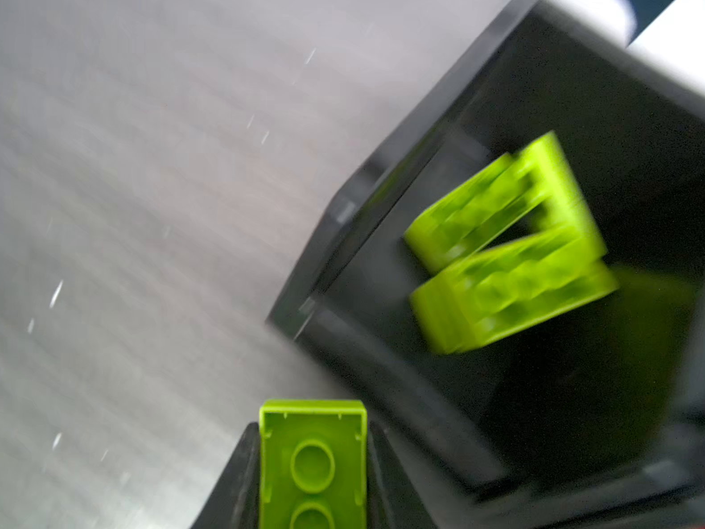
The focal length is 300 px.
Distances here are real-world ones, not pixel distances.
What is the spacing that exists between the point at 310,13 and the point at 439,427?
0.276 metres

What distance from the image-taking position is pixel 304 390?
153 millimetres

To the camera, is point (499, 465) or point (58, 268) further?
point (58, 268)

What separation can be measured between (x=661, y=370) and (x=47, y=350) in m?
0.251

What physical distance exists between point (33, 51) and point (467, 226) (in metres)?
0.305

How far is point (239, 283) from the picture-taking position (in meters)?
0.162

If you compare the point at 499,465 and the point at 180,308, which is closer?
the point at 499,465

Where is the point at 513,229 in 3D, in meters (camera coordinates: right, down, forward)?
(0.093, -0.019, 0.190)

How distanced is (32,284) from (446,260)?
22.3 centimetres

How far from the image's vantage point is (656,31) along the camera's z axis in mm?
295

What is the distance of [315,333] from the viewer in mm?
121

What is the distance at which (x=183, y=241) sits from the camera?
6.41 inches

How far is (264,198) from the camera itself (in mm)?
181

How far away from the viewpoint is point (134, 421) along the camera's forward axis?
0.133m

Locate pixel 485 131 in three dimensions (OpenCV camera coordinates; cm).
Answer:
(8.0, -7.6, 19.7)

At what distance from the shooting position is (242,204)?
17.7cm

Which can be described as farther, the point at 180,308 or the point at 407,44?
the point at 407,44

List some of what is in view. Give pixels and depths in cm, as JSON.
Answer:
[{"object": "lime green brick", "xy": [313, 474], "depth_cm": 8.2}]
